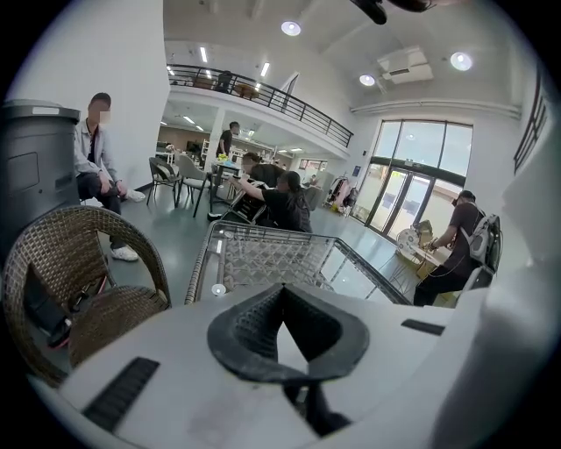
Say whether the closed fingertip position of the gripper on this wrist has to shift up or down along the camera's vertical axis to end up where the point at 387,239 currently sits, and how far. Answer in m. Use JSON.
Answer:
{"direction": "down", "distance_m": 0.542}

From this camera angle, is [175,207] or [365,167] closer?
[175,207]

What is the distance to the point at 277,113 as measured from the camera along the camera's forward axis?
3332mm

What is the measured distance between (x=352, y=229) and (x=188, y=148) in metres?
8.248

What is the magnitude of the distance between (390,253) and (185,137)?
9.541 meters

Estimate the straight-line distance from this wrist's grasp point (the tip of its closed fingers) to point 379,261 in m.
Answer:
2.956

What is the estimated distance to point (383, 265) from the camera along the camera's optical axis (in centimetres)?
210.7

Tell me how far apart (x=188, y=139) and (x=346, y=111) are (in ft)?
24.893

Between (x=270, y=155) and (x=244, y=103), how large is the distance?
1.920 metres

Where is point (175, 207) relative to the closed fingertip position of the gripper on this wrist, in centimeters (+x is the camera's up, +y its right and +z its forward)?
(26.2, -156.2, 155.6)

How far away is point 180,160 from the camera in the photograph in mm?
1280

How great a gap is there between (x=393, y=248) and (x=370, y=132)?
4.252 meters

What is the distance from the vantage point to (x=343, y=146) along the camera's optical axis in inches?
182.76

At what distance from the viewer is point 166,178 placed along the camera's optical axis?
1408 millimetres

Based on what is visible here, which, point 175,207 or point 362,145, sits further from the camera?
point 362,145

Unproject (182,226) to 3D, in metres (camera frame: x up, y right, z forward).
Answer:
(-0.062, -1.150, 1.357)

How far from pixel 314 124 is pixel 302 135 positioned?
0.671 m

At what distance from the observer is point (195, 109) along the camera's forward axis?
10.643ft

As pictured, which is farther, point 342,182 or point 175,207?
point 342,182

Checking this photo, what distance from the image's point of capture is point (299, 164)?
736.0cm

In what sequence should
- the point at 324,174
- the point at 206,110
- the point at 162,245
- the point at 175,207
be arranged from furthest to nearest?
the point at 324,174 → the point at 206,110 → the point at 175,207 → the point at 162,245

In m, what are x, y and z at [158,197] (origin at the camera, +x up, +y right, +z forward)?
(0.403, -2.077, 1.766)

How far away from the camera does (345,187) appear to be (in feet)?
15.203

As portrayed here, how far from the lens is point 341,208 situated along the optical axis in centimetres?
469.9

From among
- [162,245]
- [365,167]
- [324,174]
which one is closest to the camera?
[162,245]

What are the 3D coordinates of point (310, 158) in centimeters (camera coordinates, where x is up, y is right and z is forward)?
(338.0, 161.7, 660.2)

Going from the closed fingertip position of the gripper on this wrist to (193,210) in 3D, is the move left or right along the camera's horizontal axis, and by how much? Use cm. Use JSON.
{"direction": "left", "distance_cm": 128.1}
